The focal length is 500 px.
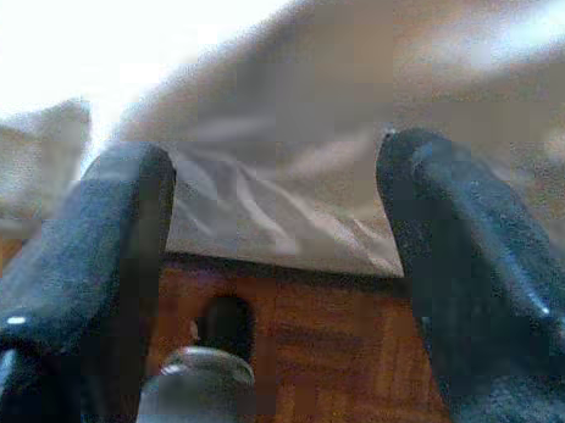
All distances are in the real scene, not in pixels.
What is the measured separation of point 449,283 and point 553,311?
0.054ft

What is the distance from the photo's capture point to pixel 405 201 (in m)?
0.088

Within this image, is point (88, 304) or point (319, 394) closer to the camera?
point (88, 304)

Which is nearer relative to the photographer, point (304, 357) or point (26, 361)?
point (26, 361)

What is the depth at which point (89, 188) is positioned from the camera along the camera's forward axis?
0.236 feet

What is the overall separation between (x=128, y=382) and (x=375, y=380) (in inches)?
27.26

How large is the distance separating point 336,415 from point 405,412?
100 millimetres

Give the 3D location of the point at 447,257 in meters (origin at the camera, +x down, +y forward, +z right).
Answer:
(0.007, 0.072, 0.024)

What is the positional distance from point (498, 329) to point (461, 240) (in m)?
0.013

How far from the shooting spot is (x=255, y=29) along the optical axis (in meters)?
0.109

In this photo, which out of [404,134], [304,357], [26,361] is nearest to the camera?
[26,361]

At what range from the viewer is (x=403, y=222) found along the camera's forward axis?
0.090 m

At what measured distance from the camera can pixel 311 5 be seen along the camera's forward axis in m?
0.105

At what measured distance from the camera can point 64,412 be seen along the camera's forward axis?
0.059m

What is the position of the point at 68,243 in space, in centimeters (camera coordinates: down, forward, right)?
(0.4, 6.2, -2.7)

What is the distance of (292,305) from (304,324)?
33mm

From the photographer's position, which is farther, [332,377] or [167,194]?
[332,377]

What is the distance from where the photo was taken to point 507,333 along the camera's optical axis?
60 mm

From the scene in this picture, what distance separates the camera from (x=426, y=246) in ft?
0.260

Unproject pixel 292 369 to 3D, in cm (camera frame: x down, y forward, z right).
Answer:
(22.5, 70.2, 1.3)

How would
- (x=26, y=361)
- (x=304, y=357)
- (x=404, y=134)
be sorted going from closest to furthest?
(x=26, y=361), (x=404, y=134), (x=304, y=357)

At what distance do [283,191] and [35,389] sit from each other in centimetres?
11.9

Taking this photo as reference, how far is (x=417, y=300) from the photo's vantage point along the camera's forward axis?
0.084 m
